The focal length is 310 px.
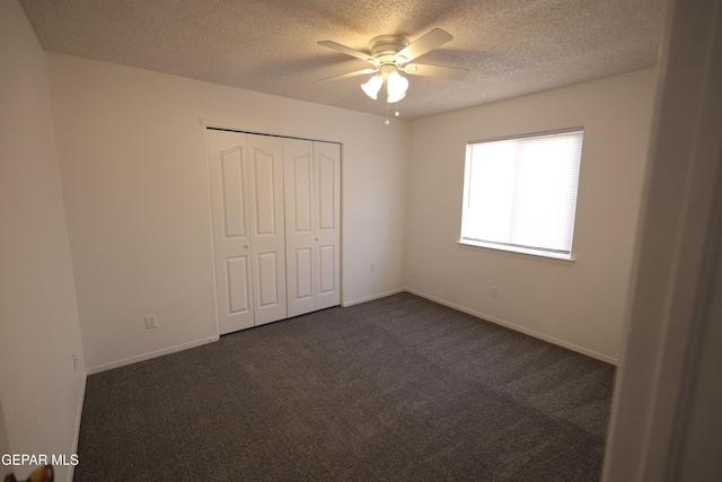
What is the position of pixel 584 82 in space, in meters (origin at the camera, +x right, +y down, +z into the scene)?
(2.01, -1.41, 2.76)

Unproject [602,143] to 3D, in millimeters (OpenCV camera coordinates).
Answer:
(2130, -854, 2711)

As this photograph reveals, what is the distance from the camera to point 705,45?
1.05 feet

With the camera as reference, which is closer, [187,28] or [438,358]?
[187,28]

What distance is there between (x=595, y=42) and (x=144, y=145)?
11.4 ft

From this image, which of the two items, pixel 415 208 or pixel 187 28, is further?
pixel 415 208

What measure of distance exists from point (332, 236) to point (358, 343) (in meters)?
1.41

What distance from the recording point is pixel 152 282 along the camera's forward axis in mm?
2779

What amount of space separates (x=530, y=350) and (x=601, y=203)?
1.52 metres

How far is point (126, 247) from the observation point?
2.63 meters

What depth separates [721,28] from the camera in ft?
1.02

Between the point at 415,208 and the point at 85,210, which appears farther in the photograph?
the point at 415,208

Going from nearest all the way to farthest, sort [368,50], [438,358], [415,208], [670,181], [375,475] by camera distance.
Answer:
[670,181] → [375,475] → [368,50] → [438,358] → [415,208]

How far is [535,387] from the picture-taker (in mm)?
2467

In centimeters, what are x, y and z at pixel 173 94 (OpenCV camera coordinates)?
(-165, -129, 271)

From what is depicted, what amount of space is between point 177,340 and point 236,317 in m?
0.56

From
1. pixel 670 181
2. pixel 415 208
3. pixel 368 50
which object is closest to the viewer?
pixel 670 181

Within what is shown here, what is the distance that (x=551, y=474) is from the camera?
1.72 metres

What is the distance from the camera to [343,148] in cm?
383

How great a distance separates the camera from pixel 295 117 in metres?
3.41

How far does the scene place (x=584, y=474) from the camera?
1.71 meters

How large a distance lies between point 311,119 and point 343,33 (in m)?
1.63

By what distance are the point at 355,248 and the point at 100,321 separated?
2697 mm
